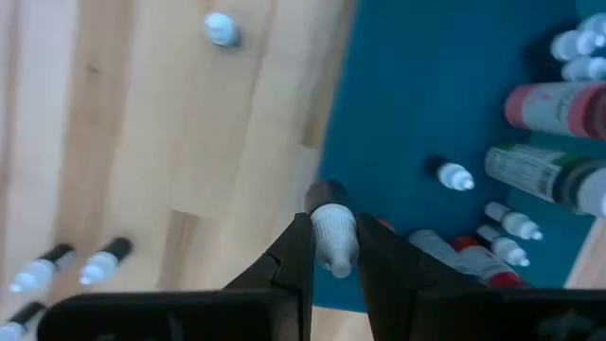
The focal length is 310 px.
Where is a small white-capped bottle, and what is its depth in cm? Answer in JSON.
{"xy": [506, 247], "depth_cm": 23.7}
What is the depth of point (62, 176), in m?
0.242
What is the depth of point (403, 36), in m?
0.227
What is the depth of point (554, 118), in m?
0.196
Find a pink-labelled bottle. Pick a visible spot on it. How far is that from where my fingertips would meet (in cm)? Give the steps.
Where the fingertips would meet: at (333, 224), depth ≈ 10.9 cm
Pink-labelled bottle: at (554, 108), depth ≈ 19.6 cm
Forward = object depth - fingertip depth = 19.6 - 10.9 = 8.7 cm
Right of the fingertips ≈ 15.2 cm
Down from the fingertips ≈ -6.0 cm
Total distance = sqrt(forward^2 + right^2 + down^2) = sqrt(8.7^2 + 15.2^2 + (-6.0)^2) = 18.5 cm
